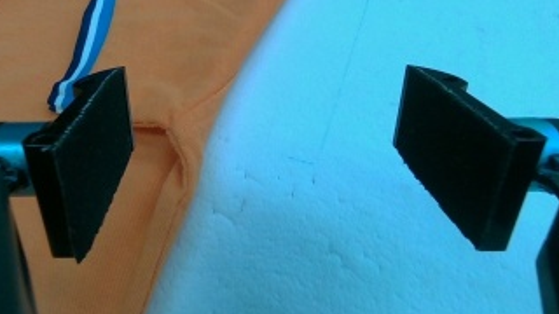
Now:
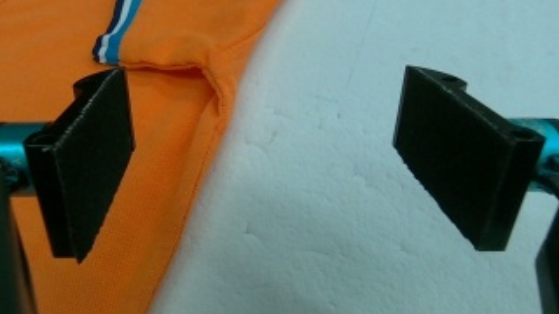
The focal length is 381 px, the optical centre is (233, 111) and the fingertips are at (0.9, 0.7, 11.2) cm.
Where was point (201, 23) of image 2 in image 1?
[168, 71]
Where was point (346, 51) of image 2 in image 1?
[322, 104]
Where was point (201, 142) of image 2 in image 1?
[162, 221]
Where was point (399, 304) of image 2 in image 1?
out of view
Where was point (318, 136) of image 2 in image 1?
[291, 206]
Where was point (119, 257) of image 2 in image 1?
out of view
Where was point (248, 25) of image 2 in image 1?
[218, 76]
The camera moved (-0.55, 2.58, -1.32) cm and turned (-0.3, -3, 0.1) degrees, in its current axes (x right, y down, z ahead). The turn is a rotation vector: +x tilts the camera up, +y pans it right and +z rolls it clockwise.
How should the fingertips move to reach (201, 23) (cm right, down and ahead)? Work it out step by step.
In image 1: (168, 71)
Lens distortion: small
Corrected for the turn = (168, 71) rotated by (0.3, 3, -0.1) degrees = (188, 69)
Disparity in y = 69 - 23 = 46 px
Pixels from centre = 69 - 111 = -42 px
Depth = (focal length · move down - pixels from centre · move ahead) / disparity = (381 · 2.58 - (-42) · (-1.32)) / 46 = (982.98 - 55.44) / 46 = 927.54 / 46 = 20.2 cm
Right of the camera = (x - centre x) · depth / focal length = (201 - 233) · 20.2 / 381 = -1.7 cm
Down from the camera = (y - centre y) · depth / focal length = (23 - 111) · 20.2 / 381 = -4.7 cm
From the fingertips = (right, down, depth) - fingertips = (-1.7, -4.7, 20.2) - (0.9, 0.7, 11.2) = (-2.6, -5.4, 9.0) cm
Between the fingers? no
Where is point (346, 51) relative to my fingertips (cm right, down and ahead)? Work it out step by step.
In image 1: (322, 104)
Lens distortion: small
Corrected for the turn = (322, 104) rotated by (0.3, 3, -0.1) degrees = (343, 102)
Disparity in y = 102 - 51 = 51 px
Pixels from centre = 102 - 111 = -9 px
Depth = (focal length · move down - pixels from centre · move ahead) / disparity = (381 · 2.58 - (-9) · (-1.32)) / 51 = (982.98 - 11.88) / 51 = 971.1 / 51 = 19.0 cm
Right of the camera = (x - centre x) · depth / focal length = (346 - 233) · 19.0 / 381 = 5.6 cm
Down from the camera = (y - centre y) · depth / focal length = (51 - 111) · 19.0 / 381 = -3.0 cm
From the fingertips = (right, down, depth) - fingertips = (5.6, -3.0, 19.0) - (0.9, 0.7, 11.2) = (4.7, -3.7, 7.8) cm
Between the fingers? no
